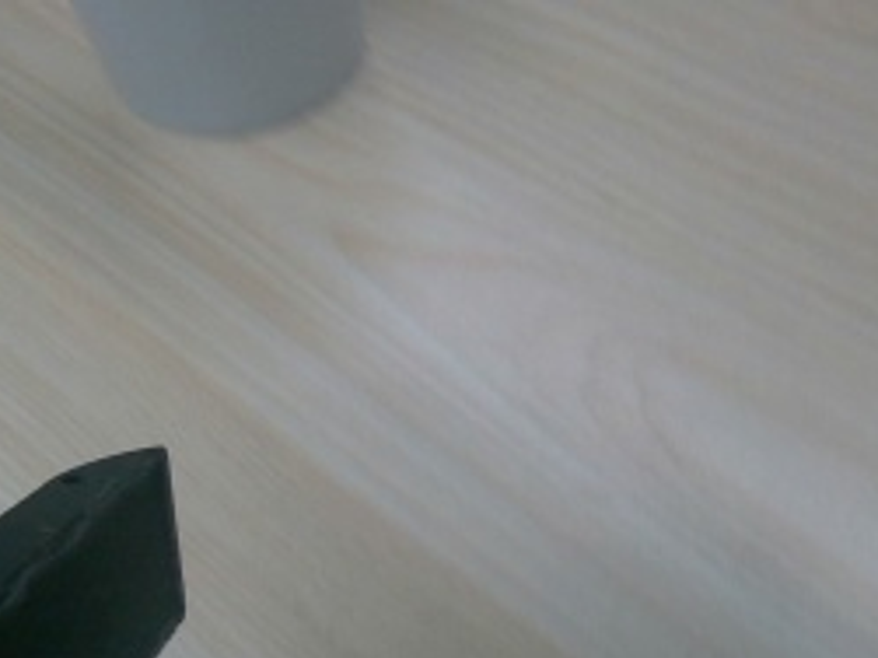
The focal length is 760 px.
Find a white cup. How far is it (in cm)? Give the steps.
Pixel: (225, 64)
Endpoints: (106, 66), (355, 66)
Apparent size = 355 − 106 = 249 px
True size ≈ 7.0 cm
Depth = focal length × true size / apparent size = 760 × 7.0 / 249 = 21.4 cm
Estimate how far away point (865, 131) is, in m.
0.231
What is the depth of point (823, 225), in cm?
21.3
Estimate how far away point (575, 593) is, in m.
0.163
